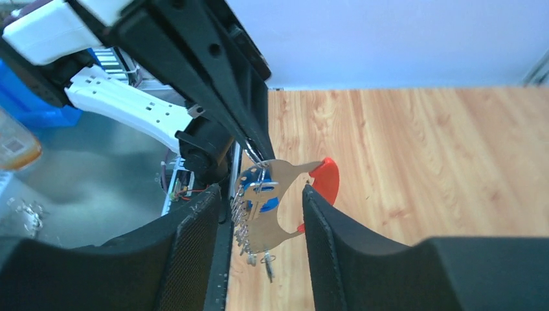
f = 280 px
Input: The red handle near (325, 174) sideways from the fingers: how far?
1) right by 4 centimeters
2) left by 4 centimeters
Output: 1) right by 4 centimeters
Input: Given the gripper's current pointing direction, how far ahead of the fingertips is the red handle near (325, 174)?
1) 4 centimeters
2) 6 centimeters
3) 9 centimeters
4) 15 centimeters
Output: 1) 4 centimeters
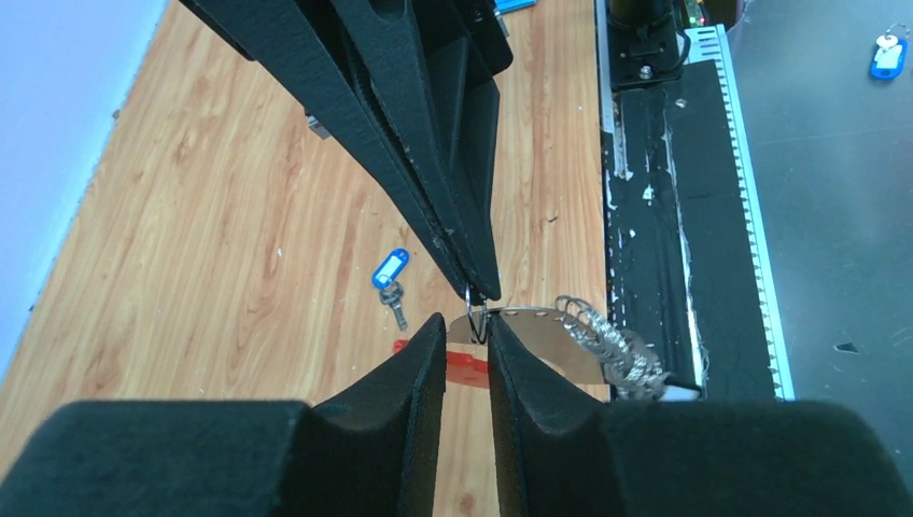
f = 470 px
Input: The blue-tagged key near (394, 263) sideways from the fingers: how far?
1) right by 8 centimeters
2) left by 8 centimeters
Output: 2) left by 8 centimeters
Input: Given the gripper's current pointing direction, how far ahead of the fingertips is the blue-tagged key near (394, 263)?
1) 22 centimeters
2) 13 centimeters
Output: 1) 22 centimeters
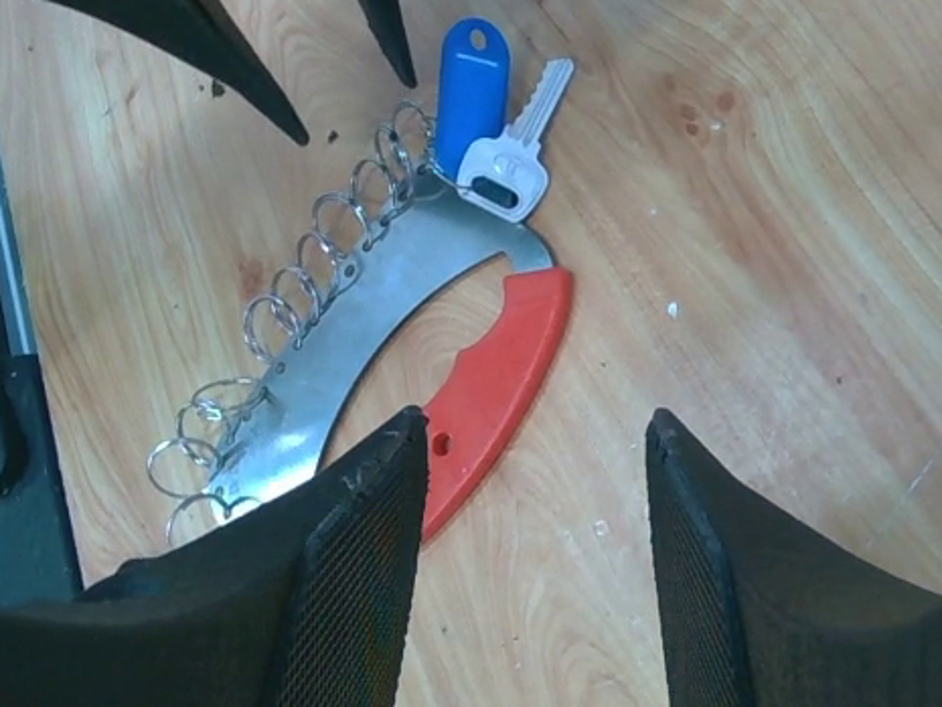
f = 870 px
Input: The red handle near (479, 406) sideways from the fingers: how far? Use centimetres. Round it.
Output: left by 2 centimeters
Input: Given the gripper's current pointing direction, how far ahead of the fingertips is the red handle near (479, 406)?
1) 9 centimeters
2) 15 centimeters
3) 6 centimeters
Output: 3) 6 centimeters
